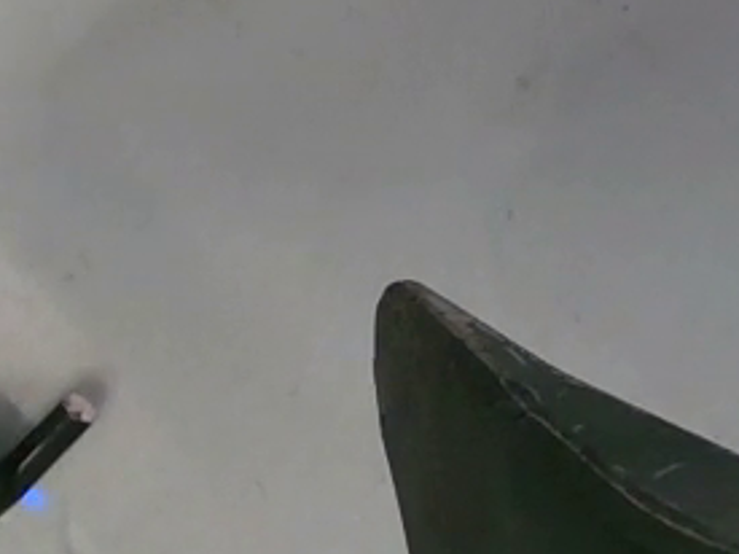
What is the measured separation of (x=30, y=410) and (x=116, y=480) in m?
0.018

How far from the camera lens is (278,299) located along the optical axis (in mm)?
178

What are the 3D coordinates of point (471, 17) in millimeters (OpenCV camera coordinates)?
(14, -36, 167)

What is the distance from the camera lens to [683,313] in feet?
0.622

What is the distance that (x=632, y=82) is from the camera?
17.4 cm

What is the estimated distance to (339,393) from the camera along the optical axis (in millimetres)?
186

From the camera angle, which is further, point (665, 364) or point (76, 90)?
point (665, 364)

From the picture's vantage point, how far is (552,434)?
0.099 meters

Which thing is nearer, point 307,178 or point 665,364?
point 307,178

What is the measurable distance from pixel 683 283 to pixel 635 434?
9.0cm

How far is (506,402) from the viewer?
0.348 feet

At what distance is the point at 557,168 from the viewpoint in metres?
0.177

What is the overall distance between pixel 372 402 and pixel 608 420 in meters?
0.086

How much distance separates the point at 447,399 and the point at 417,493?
0.70 inches

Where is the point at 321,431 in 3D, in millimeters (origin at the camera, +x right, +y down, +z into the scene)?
(-8, 24, 187)

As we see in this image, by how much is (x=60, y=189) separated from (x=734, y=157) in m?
0.098

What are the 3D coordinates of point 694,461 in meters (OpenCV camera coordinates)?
(0.024, 0.014, 0.096)

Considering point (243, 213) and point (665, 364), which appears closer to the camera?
point (243, 213)

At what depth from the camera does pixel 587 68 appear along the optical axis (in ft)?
0.566

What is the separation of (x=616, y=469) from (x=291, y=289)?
3.55 inches

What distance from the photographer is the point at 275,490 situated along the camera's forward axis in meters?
0.190
